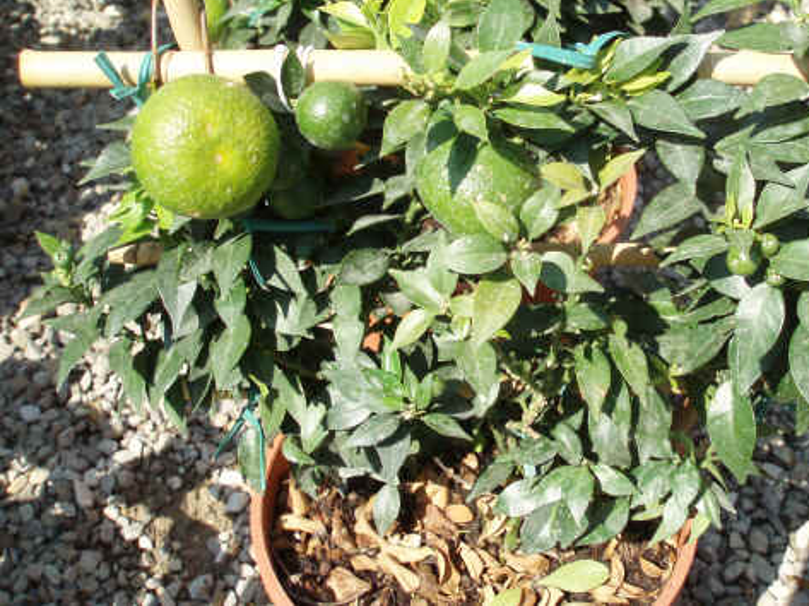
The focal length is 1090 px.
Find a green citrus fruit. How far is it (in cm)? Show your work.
Position in the image: (206, 146)
Endpoints: (135, 118), (274, 173)
Size in the image = sqrt((274 - 135)^2 + (173 - 118)^2) = 149 px
Actual size: about 6.2 cm
Depth = focal length * actual size / size in the image = 1090 * 6.2 / 149 = 45.4 cm
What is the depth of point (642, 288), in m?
0.582
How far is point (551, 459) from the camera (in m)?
0.608
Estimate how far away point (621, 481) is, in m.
0.592
